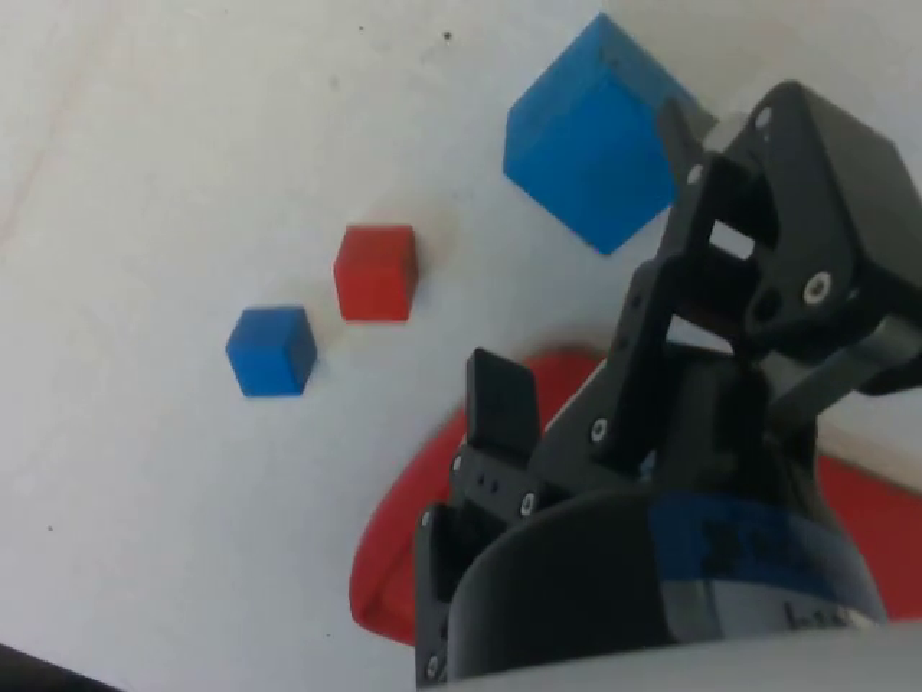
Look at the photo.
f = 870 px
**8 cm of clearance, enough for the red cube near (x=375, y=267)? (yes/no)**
yes

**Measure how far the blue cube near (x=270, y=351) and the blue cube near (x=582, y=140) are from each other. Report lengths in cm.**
~17.0 cm

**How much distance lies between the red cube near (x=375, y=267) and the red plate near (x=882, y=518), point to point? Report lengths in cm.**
~29.5 cm

